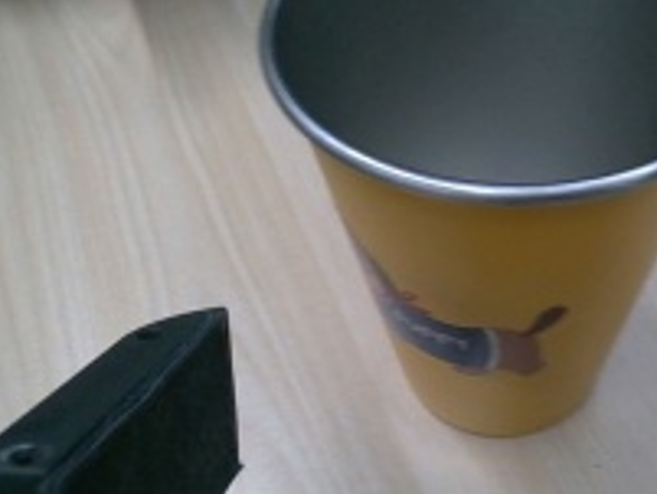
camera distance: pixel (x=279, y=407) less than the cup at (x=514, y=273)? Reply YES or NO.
NO
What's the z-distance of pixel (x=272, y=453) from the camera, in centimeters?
roughly 19.8 cm
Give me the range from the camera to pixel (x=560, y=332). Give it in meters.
roughly 0.134 m
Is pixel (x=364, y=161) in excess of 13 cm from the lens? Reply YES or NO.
NO
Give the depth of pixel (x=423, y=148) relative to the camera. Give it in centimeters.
roughly 18.1 cm
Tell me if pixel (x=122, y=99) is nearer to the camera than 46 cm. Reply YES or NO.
YES
